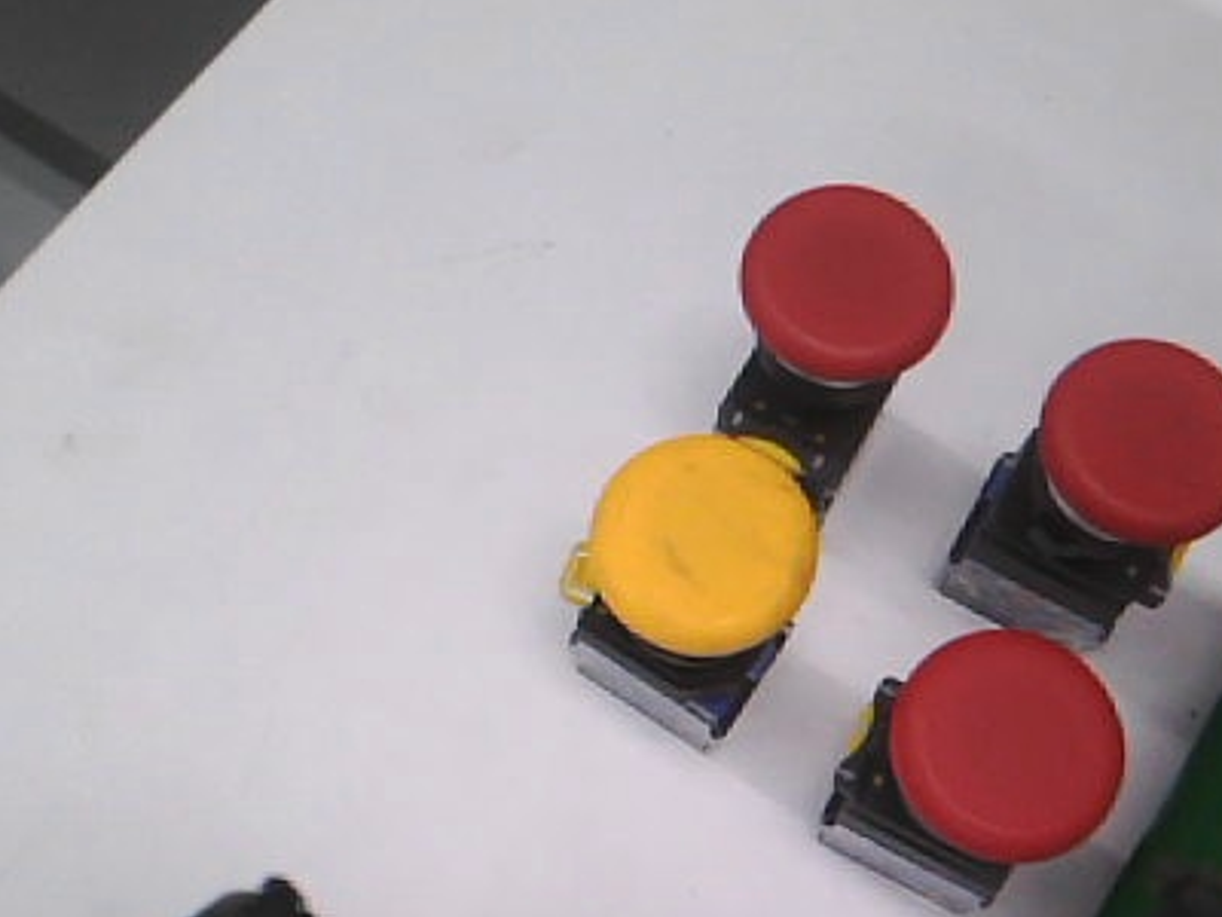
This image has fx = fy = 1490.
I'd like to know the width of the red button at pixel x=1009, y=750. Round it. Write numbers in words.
four centimetres

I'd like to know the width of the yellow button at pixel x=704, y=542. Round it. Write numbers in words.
four centimetres

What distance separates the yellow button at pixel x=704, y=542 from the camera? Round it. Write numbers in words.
twenty-five centimetres

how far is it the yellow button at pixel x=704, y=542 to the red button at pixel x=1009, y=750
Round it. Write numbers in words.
six centimetres

